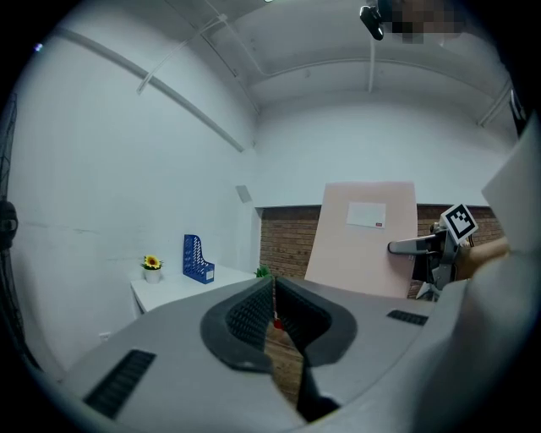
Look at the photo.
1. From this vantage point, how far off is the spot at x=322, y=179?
124.7 cm.
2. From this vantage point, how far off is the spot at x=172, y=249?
76.5 cm.
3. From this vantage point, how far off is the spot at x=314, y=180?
127.7 cm.
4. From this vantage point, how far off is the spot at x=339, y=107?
126.1 cm.
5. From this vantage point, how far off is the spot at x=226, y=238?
127.6 cm.
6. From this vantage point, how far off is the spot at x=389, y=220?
22.5 cm.
